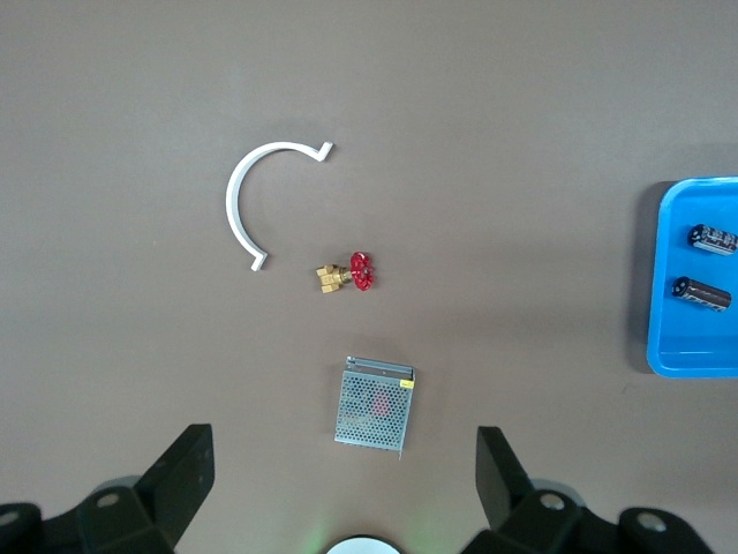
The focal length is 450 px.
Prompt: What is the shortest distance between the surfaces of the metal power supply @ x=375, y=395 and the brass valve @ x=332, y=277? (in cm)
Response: 10.2

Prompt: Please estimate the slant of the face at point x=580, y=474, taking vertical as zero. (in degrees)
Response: 90

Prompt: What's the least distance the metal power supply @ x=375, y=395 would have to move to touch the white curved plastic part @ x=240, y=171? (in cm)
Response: 17.7

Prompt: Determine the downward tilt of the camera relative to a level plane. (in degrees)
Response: 79

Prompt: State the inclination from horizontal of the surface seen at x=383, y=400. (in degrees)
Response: 3

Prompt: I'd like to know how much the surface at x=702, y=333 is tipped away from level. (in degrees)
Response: 0

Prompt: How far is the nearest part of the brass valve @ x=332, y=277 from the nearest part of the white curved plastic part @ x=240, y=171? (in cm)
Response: 6.9

